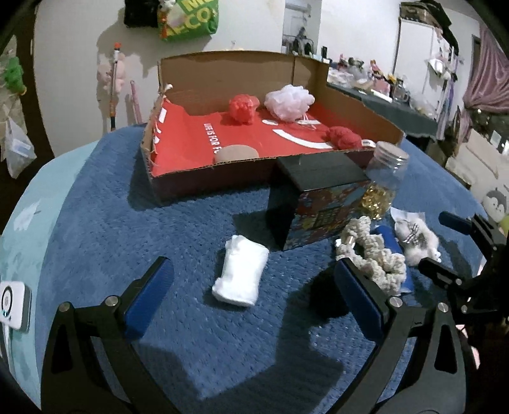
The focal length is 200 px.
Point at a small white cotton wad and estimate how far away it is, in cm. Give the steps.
Position in the image: (246, 258)
Edge pixels: (223, 266), (260, 277)
Size in the image = √((260 − 223)² + (277 − 266)²) = 39 px
Actual size ≈ 2.6 cm
Distance = focal length × actual size ÷ size in the image = 200 × 2.6 ÷ 39 = 13.3 cm
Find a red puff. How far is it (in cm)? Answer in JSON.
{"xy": [342, 137], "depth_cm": 27.8}
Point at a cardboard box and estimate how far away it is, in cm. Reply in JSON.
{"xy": [317, 191], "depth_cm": 11.7}
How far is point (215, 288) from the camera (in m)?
0.111
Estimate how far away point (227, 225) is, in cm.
17.1
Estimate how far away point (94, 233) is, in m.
0.149
